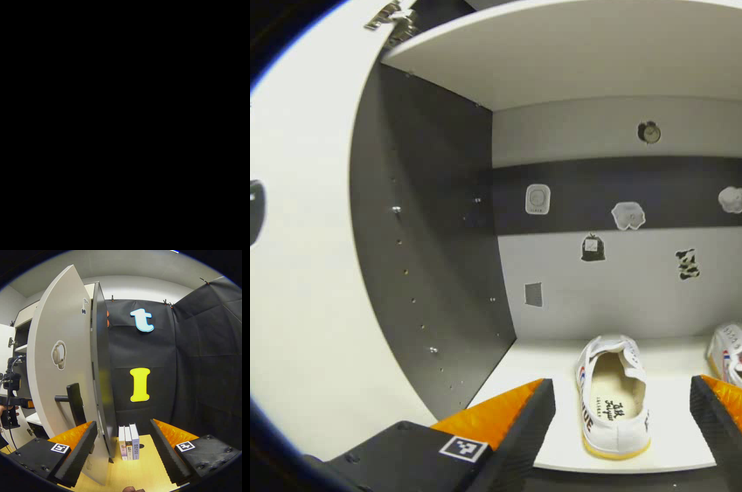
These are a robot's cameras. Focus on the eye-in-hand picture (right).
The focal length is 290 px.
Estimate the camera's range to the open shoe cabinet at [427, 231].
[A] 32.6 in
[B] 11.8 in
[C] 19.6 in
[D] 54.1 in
[B]
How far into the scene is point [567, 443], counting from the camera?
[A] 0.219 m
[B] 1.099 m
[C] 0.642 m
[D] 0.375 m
[A]
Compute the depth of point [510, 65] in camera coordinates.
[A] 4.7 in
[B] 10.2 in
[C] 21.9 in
[B]
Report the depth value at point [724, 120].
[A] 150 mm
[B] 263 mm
[B]
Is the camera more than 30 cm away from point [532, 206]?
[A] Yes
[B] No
[A]
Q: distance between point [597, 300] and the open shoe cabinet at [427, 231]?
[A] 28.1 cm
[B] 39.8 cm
[A]
